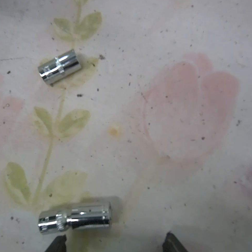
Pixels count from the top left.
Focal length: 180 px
Give the distance from the end effector fingertips to the socket at <75, 218>. (Unit: meters) Answer: roughly 0.025m
